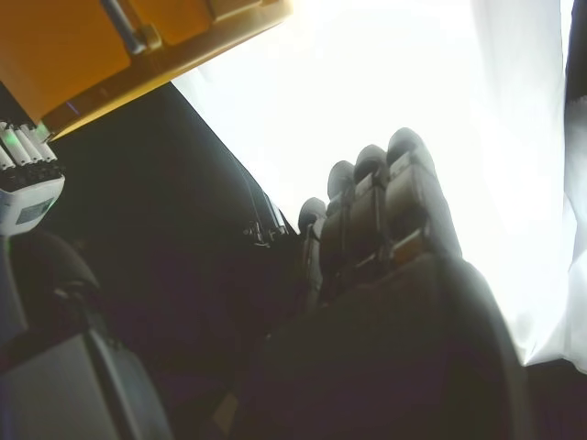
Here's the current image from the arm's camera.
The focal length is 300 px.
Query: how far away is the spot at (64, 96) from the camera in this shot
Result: Somewhere near 6.5 in.
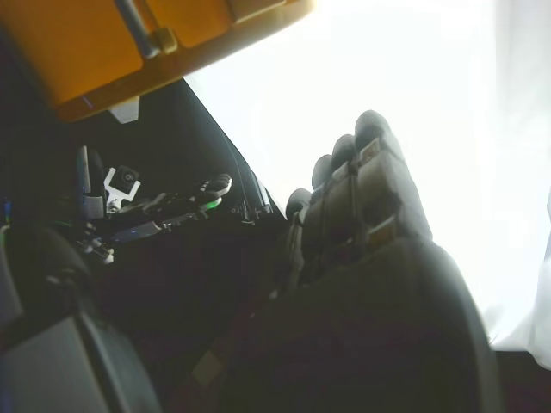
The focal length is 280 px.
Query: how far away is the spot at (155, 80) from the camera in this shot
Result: Somewhere near 5.6 in.
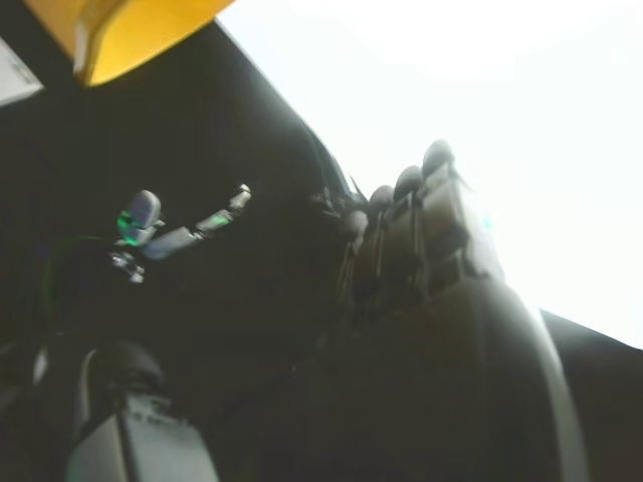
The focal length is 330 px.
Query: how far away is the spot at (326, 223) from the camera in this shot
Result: Somewhere near 25.7 in.
